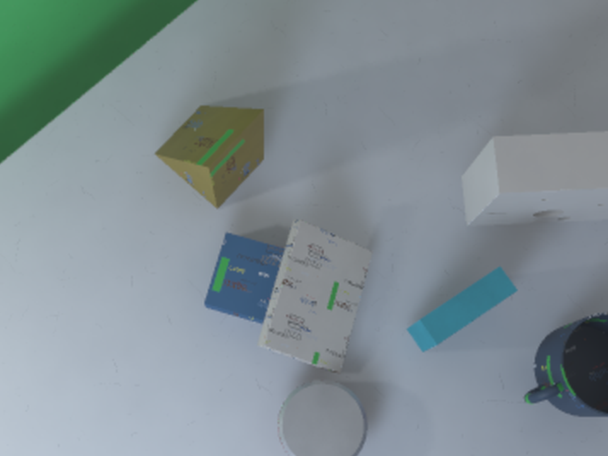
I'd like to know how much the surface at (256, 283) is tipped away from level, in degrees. 0 degrees.
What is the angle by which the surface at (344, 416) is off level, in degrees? 0 degrees.
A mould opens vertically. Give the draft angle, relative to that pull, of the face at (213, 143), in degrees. 31 degrees.
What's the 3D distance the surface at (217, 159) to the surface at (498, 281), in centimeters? 28.4 cm.
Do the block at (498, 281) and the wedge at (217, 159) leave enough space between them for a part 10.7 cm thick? Yes.
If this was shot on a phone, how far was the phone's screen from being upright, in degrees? 77 degrees.
